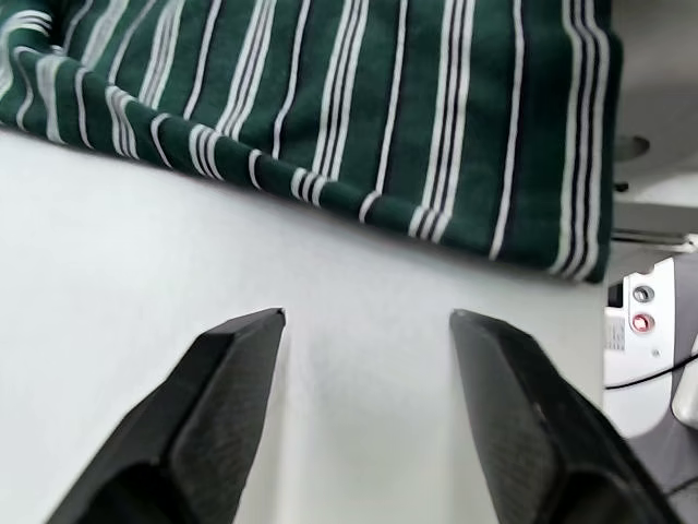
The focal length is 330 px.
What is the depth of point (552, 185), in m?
0.11
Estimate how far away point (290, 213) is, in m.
0.13
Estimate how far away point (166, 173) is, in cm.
14.4
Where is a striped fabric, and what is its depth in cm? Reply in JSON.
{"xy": [449, 122], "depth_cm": 11.4}
